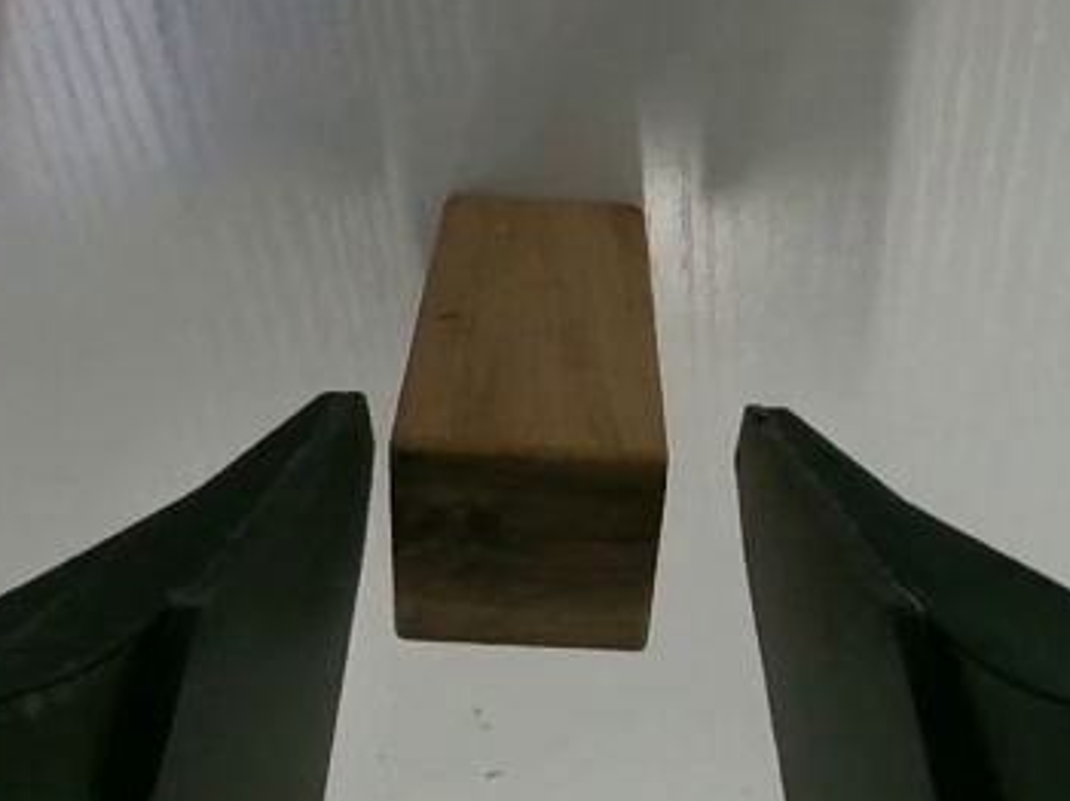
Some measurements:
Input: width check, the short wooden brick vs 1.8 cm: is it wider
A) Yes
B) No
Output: A
